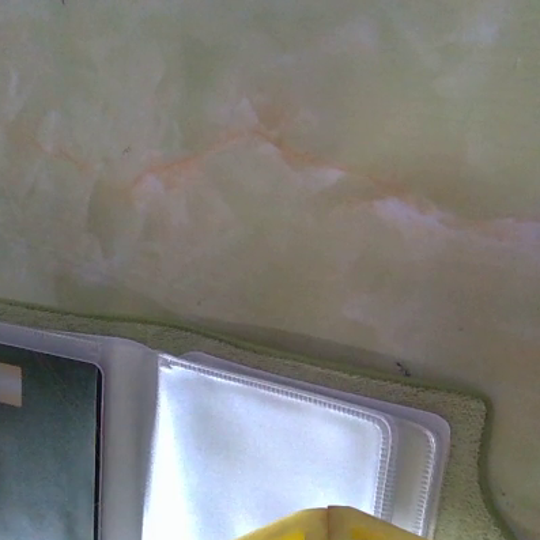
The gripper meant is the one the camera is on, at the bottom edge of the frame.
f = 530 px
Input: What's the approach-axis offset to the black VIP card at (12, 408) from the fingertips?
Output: 1.8 inches.
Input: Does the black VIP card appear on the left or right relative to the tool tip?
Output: Left.
